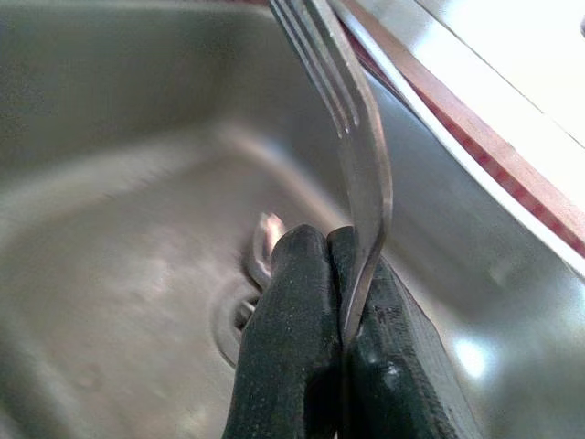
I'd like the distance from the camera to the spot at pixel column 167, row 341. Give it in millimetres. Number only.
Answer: 261
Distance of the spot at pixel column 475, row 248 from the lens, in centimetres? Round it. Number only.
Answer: 32
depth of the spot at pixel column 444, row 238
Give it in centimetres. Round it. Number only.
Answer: 33
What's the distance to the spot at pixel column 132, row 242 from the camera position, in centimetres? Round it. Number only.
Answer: 29
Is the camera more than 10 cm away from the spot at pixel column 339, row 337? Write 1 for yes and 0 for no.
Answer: 0
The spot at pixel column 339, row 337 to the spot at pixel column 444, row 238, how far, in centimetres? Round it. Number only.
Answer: 30
